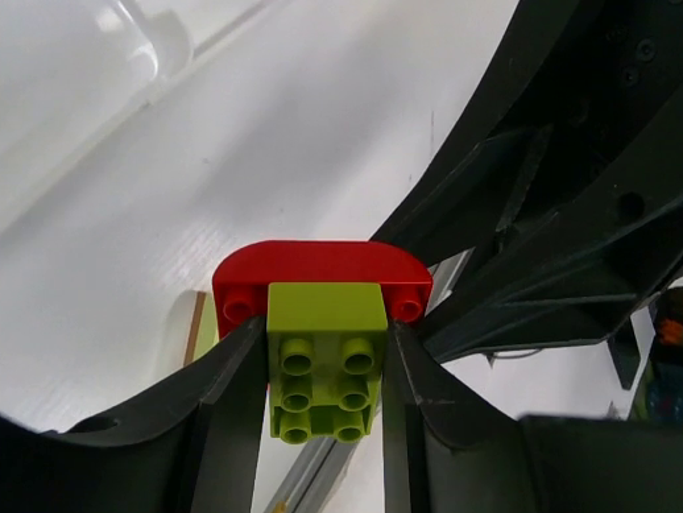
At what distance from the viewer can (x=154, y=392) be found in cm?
8.9

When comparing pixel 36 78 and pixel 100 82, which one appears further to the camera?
pixel 100 82

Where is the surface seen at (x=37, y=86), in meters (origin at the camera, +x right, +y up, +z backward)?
(-0.141, 0.079, -0.241)

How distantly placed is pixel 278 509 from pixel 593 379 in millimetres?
594

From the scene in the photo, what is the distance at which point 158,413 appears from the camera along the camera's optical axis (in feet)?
0.256

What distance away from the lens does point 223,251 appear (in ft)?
1.048

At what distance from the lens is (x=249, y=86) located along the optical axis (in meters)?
0.326

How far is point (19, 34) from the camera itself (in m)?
0.235

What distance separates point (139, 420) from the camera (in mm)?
74

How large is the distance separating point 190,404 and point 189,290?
23.0 centimetres

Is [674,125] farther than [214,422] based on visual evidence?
Yes

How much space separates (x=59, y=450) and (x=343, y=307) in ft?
0.327

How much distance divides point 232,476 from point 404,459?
3.3 cm

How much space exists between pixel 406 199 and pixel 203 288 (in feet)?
0.595

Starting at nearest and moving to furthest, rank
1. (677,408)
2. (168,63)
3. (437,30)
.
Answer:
1. (168,63)
2. (437,30)
3. (677,408)

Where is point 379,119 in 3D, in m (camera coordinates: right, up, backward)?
(0.030, 0.108, -0.412)

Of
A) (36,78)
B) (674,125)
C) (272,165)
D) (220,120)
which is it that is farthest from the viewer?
(272,165)

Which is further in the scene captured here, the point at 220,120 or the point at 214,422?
the point at 220,120

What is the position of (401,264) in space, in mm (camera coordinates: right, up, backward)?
(18, -2, -157)

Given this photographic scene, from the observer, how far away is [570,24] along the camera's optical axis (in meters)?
0.140

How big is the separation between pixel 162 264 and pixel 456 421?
24.7 centimetres

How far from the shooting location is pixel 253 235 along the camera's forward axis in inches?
13.18

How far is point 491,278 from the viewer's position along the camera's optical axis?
14.7 cm
